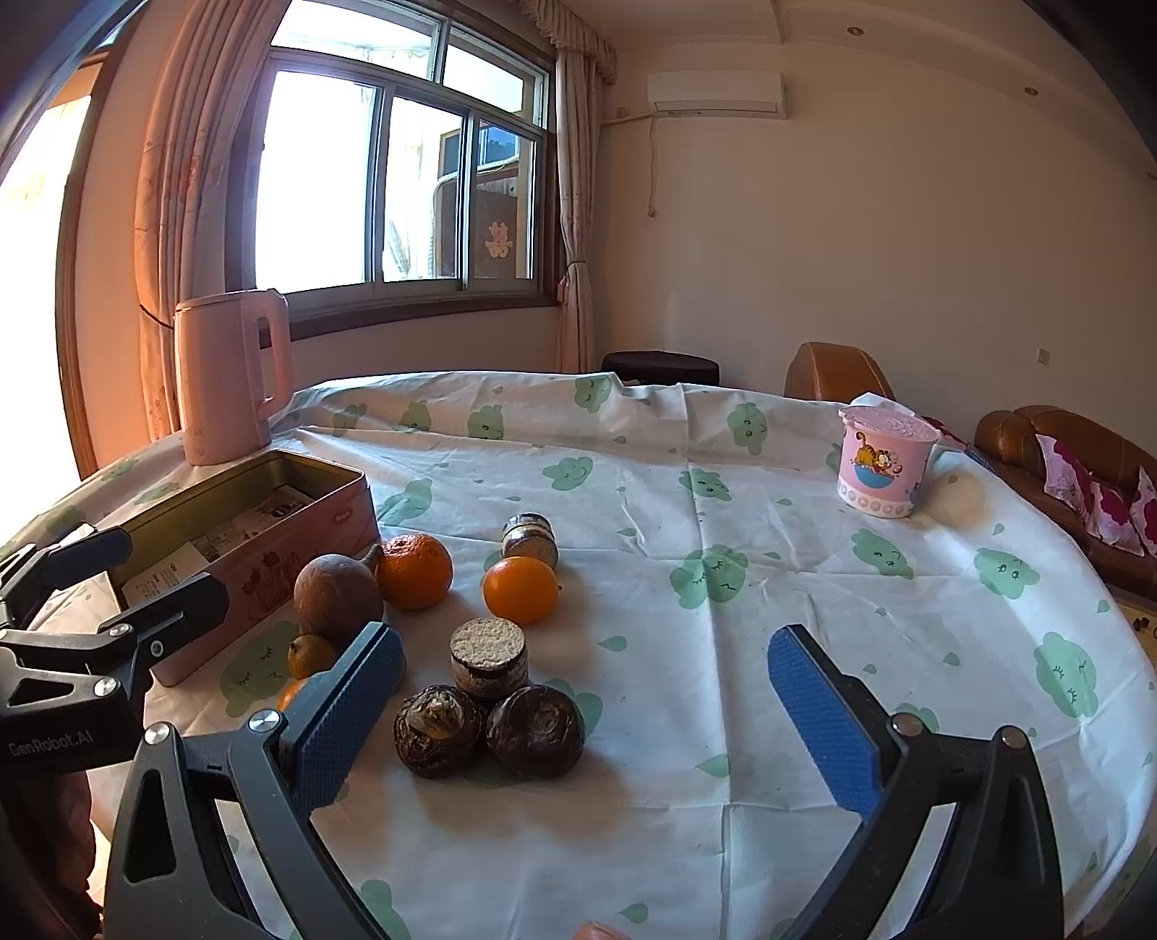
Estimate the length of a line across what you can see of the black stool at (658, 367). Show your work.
Actual span ≈ 58.3 cm
Opposite edges: (601, 367), (719, 368)
Span in pixels = sqrt((719 - 601)^2 + (368 - 367)^2) = 118 px
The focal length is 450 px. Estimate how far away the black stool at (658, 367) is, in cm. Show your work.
Distance = focal length * actual span / span in pixels = 450 * 58.3 / 118 = 222.3 cm
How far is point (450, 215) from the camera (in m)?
1.63
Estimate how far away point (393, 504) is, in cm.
34.0
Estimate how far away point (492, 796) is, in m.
0.14
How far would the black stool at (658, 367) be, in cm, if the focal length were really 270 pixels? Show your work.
Distance = focal length * actual span / span in pixels = 270 * 58.3 / 118 = 133.4 cm
